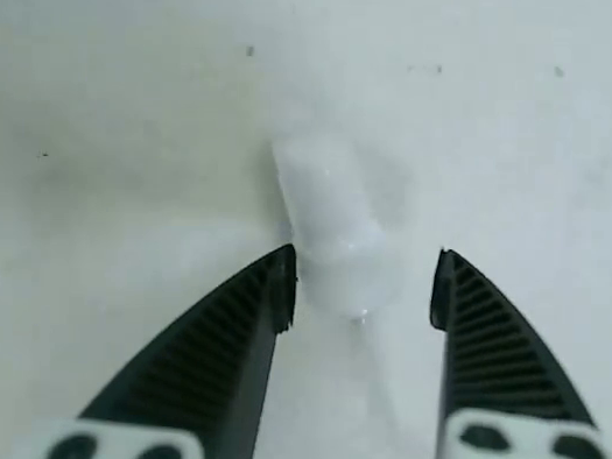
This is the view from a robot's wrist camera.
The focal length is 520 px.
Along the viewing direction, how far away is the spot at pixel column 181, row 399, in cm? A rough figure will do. 9 cm
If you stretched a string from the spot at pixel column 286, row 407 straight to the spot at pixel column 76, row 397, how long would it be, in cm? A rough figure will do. 7 cm
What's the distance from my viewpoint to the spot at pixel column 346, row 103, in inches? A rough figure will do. 5 in
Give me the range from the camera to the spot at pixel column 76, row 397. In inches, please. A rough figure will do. 7 in
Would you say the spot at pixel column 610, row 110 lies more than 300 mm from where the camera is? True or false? false
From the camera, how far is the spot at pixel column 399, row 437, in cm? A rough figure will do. 17 cm
